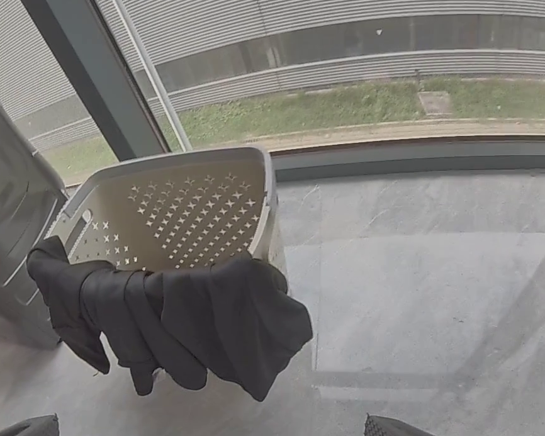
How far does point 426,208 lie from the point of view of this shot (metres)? 0.838 m.
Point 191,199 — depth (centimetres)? 62.5 cm.
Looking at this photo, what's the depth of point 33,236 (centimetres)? 67.8 cm.
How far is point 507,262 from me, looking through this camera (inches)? 26.9 in.
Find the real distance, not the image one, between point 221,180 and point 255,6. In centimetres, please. 45.6 cm.
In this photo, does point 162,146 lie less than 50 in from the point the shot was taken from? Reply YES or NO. YES.
